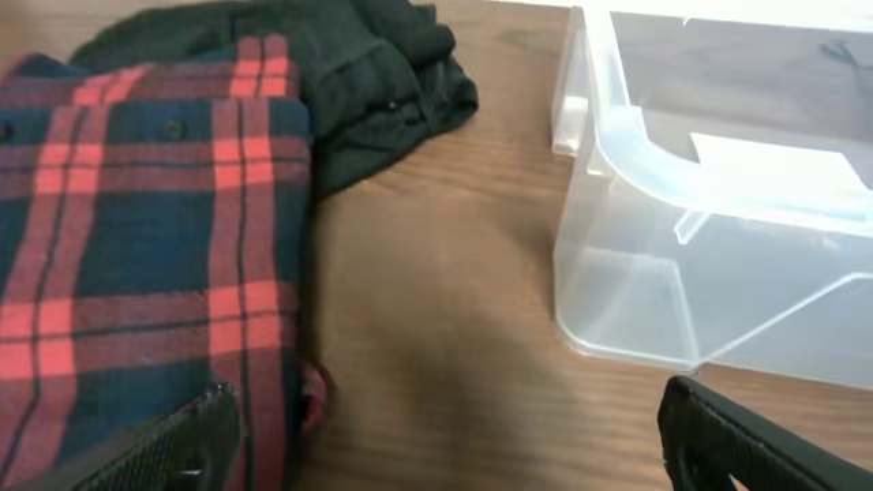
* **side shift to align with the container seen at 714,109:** 23.7cm right
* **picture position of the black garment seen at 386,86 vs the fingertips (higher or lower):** higher
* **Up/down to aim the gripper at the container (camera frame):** up
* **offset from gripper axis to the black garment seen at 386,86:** 3.7cm left / 3.6cm up
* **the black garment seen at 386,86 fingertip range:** 26.4cm
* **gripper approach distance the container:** 32.3cm
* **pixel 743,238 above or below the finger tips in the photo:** above
